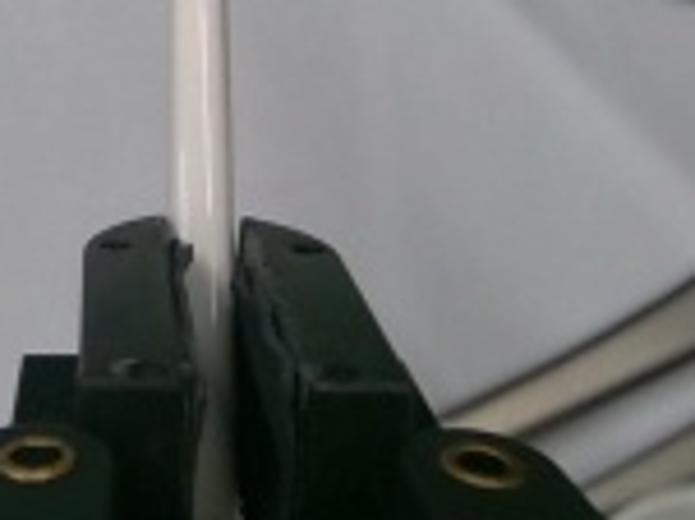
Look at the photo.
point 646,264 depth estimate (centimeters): 20.9
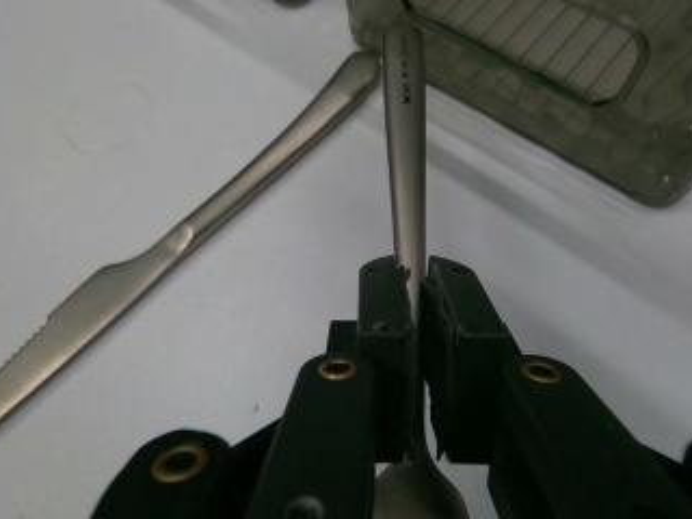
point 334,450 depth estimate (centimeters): 5.4
